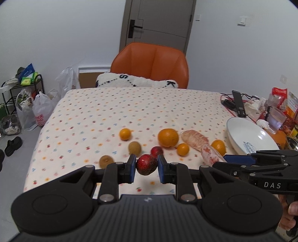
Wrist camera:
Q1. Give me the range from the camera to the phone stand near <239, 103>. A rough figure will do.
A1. 485 millimetres

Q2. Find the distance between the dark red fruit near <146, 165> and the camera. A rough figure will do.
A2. 135 millimetres

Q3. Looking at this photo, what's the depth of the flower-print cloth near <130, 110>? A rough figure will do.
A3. 383 millimetres

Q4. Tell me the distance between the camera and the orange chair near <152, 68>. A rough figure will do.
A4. 837 millimetres

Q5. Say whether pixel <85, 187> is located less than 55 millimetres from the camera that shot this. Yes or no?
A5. no

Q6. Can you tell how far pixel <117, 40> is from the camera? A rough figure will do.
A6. 1384 millimetres

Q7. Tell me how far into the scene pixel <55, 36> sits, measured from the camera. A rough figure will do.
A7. 1085 millimetres

